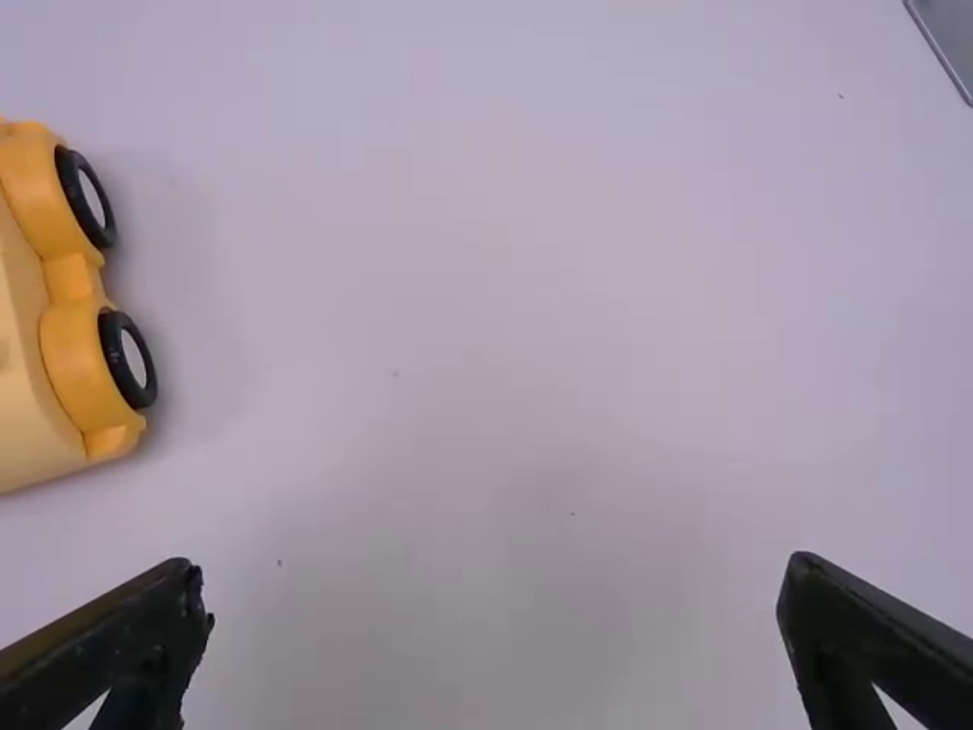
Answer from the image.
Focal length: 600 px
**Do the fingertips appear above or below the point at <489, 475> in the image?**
below

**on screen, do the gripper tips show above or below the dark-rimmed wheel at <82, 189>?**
below

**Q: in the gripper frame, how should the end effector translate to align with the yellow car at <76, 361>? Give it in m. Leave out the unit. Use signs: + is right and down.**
[-0.094, -0.017]

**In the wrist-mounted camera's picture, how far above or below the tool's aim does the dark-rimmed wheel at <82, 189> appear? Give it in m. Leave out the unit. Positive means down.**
-0.049

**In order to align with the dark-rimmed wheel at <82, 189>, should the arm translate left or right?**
left

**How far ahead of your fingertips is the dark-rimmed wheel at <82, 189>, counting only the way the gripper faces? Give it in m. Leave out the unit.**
0.088

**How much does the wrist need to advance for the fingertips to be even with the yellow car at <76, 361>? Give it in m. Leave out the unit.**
0.051

